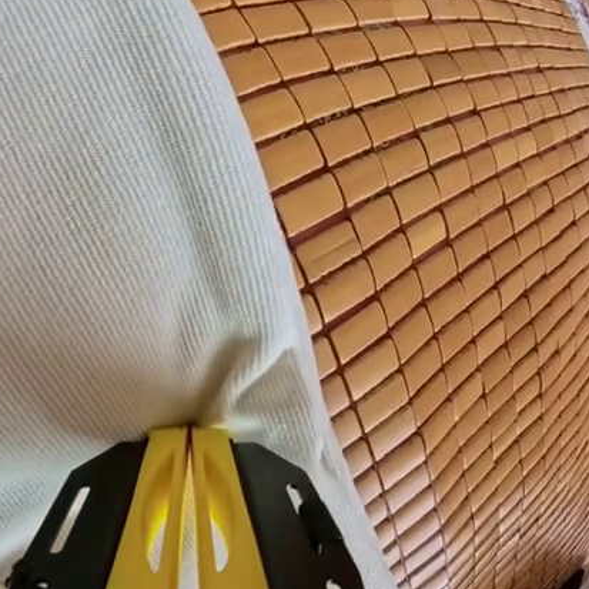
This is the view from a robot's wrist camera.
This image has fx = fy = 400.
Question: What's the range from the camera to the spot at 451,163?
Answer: 10.9 inches

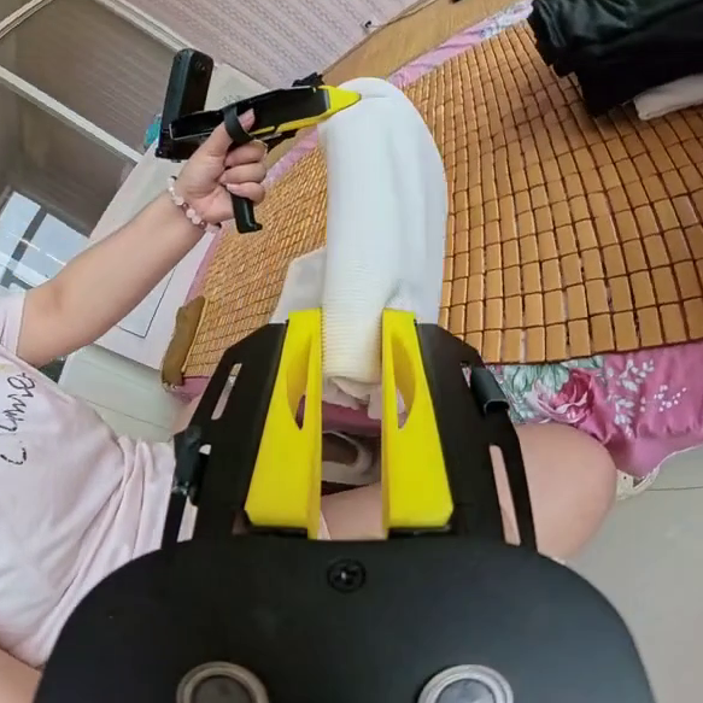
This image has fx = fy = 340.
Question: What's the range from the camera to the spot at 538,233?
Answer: 14.5 inches

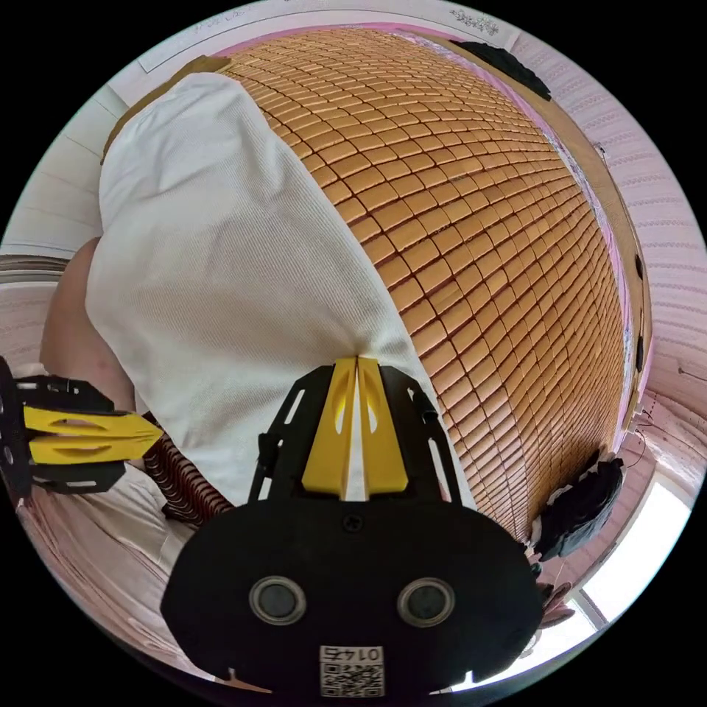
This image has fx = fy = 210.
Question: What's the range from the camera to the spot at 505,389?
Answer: 8.9 inches

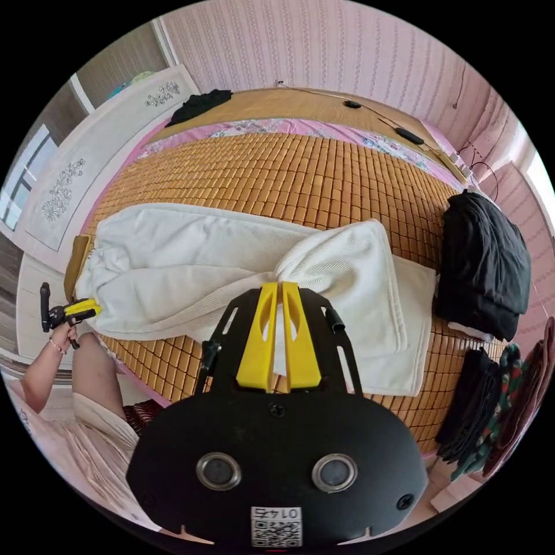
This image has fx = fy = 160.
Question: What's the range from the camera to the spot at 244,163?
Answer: 15.8 inches

